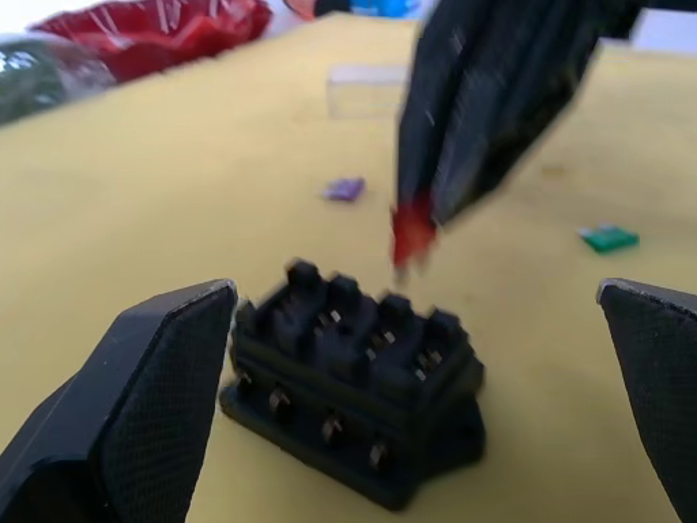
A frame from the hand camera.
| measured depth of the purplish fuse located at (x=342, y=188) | 27 centimetres. |
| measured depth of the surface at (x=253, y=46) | 55 centimetres. |
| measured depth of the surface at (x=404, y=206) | 11 centimetres. |
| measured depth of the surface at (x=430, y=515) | 14 centimetres. |
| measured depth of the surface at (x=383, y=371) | 14 centimetres. |
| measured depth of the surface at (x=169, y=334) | 7 centimetres. |
